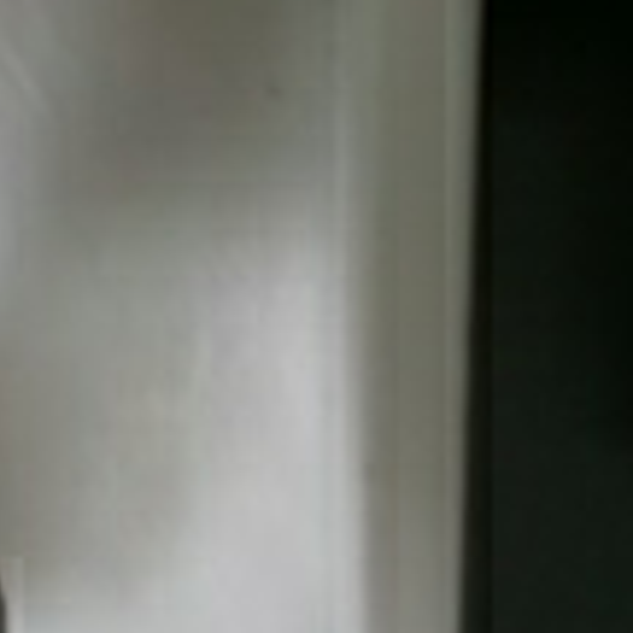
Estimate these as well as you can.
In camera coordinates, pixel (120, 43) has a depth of 8.8 centimeters.
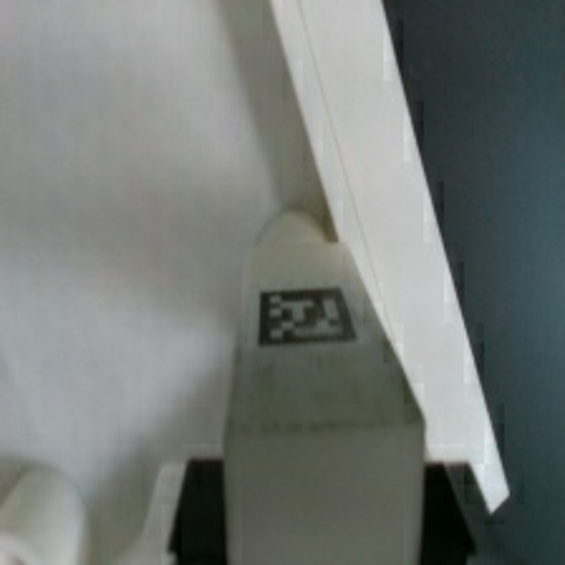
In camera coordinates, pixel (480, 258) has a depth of 15.2 centimeters.
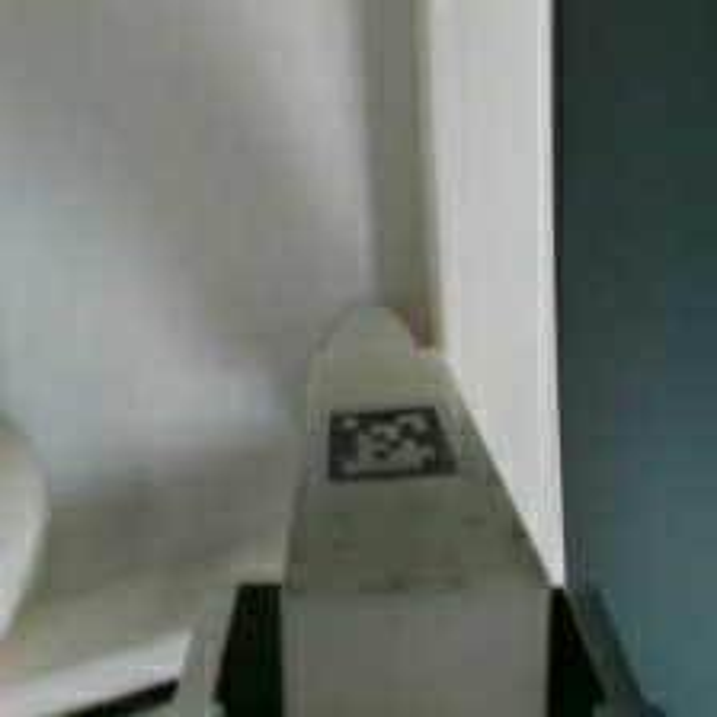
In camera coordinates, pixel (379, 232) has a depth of 14.0 centimeters.
